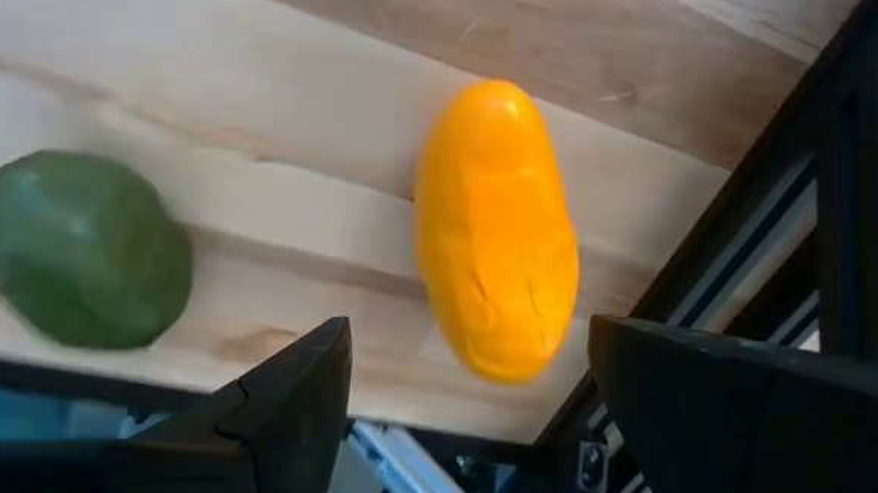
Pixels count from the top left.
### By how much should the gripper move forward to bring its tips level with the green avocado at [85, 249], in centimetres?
4.0 centimetres in the pointing direction.

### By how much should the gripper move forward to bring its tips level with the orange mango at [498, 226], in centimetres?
4.1 centimetres in the pointing direction.

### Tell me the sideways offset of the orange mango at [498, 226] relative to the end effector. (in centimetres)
I'd say 1.0 centimetres right.

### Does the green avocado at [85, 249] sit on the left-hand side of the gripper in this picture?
yes

